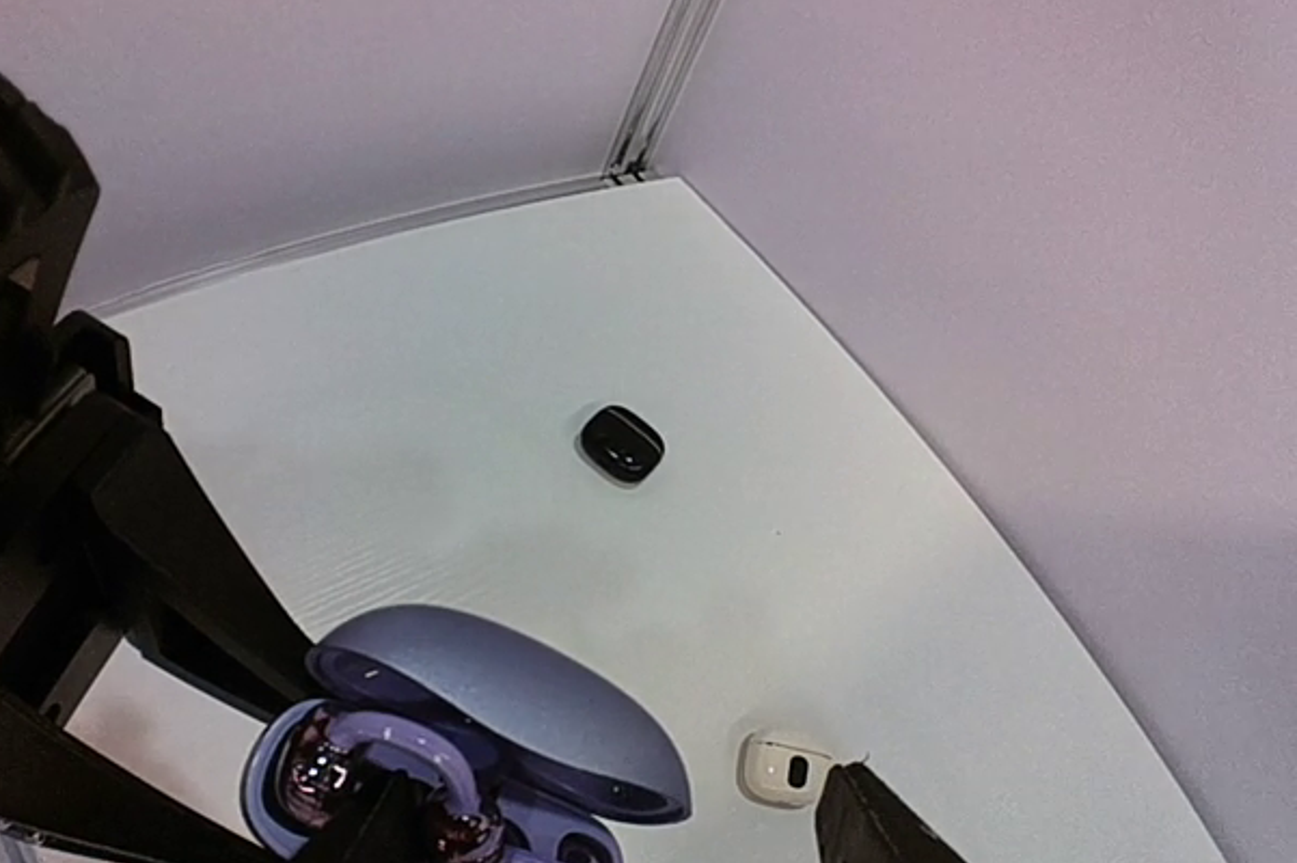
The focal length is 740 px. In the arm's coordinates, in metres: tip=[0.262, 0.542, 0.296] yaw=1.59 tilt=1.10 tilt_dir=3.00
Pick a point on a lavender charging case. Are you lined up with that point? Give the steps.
Lavender charging case: pixel (570, 756)
Going straight down, the gripper lands at: (602, 816)
Offset right in the image ≈ -0.007 m
Offset up in the image ≈ 0.007 m
Image right, in the arm's axes = (cos(yaw), sin(yaw)) = (cos(1.59), sin(1.59)) = (-0.019, 1.000)
Image up, in the arm's axes = (-sin(yaw), cos(yaw)) = (-1.000, -0.019)
Move = offset right × image right + offset up × image up = -0.007 × (-0.019, 1.000) + 0.007 × (-1.000, -0.019) = (-0.007, -0.007) m
New position = tip + move = (0.262, 0.542) + (-0.007, -0.007) = (0.255, 0.535) m
Length of the move = √((-0.007)² + (-0.007)²) = 0.010 m
Lined up (within 0.02 m)? 0.010 < 0.02, so yes
